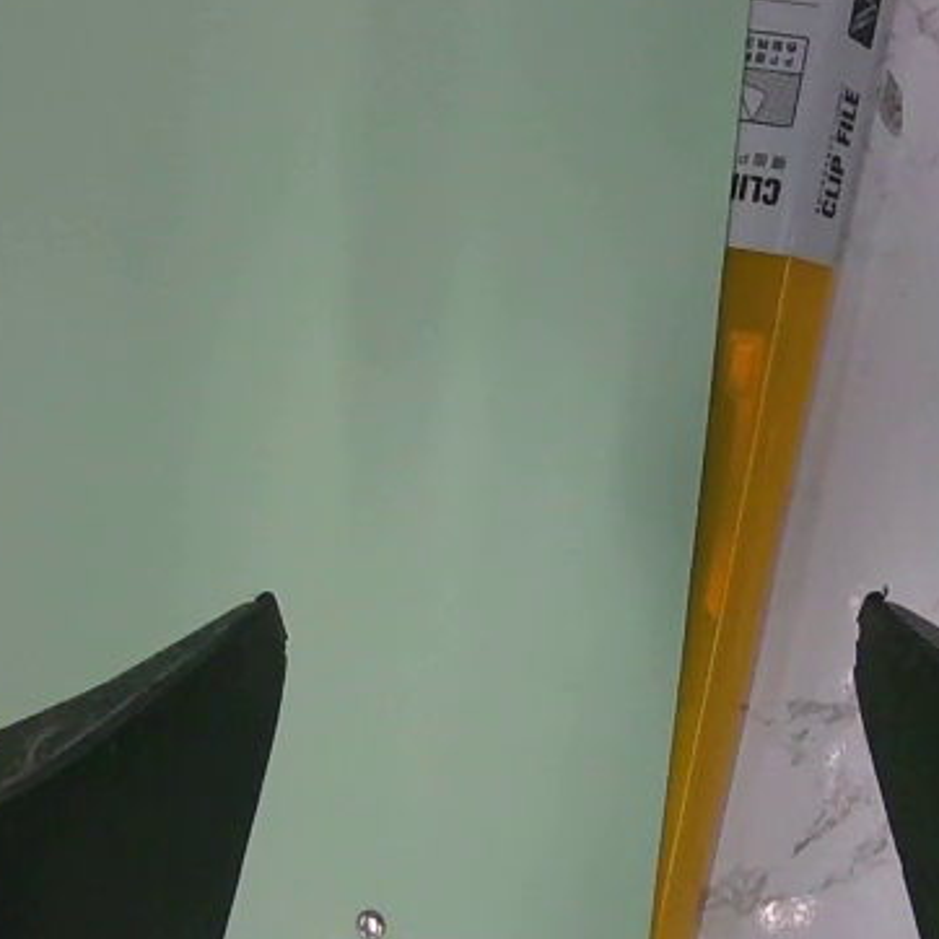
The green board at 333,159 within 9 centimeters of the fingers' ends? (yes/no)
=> no
